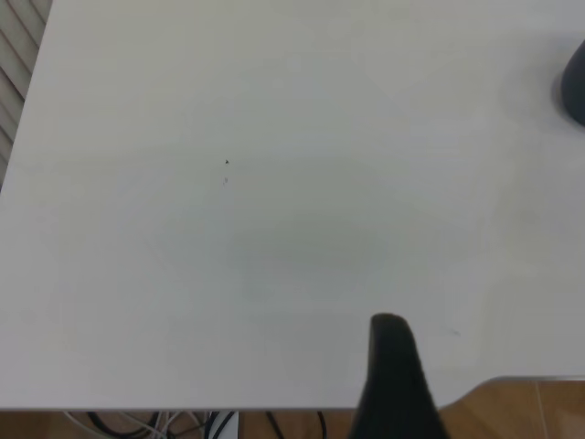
nearer of the spot at pixel (28, 33) and the spot at pixel (220, 326)	spot at pixel (220, 326)
real distance the spot at pixel (307, 62) to the spot at pixel (28, 33) (cm)	42.9
closer: the spot at pixel (163, 145) or the spot at pixel (163, 319)	spot at pixel (163, 319)
lens-to-spot at pixel (518, 274) distance (cm)	48.9
distance from camera to the spot at pixel (409, 148) (cm)	55.0
the spot at pixel (307, 62) depth estimate (cm)	60.2
